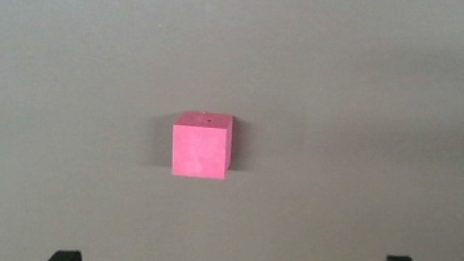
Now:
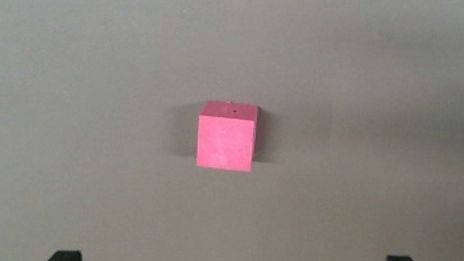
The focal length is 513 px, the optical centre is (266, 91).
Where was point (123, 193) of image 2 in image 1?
[104, 204]
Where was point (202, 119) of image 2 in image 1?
[176, 128]
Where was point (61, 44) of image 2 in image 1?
[41, 59]
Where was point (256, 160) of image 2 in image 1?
[231, 168]
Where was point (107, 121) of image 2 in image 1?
[87, 134]
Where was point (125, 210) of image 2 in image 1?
[107, 221]
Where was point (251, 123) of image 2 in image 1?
[224, 131]
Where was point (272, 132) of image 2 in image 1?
[247, 141]
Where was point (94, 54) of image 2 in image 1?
[73, 69]
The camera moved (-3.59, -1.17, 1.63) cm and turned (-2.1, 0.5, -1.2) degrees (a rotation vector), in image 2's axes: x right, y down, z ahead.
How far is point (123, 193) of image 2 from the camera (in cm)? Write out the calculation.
In image 1: (104, 204)
Lens distortion: small
With the camera's turn undone = (104, 204) rotated by (2.1, -0.5, 1.2) degrees = (98, 181)
Parallax in x = 98 - 123 = -25 px
Pixels from centre = 98 - 266 = -168 px
Depth = (focal length * move right - pixels from centre * move ahead) / parallax = (513 * (-3.59) - (-168) * 1.63) / (-25) = (-1841.67 - (-273.84)) / (-25) = -1567.83 / (-25) = 62.7 cm
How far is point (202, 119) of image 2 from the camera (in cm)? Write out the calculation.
In image 1: (176, 128)
Lens distortion: small
With the camera's turn undone = (176, 128) rotated by (2.1, -0.5, 1.2) degrees = (171, 107)
Parallax in x = 171 - 202 = -31 px
Pixels from centre = 171 - 266 = -95 px
Depth = (focal length * move right - pixels from centre * move ahead) / parallax = (513 * (-3.59) - (-95) * 1.63) / (-31) = (-1841.67 - (-154.85)) / (-31) = -1686.82 / (-31) = 54.4 cm
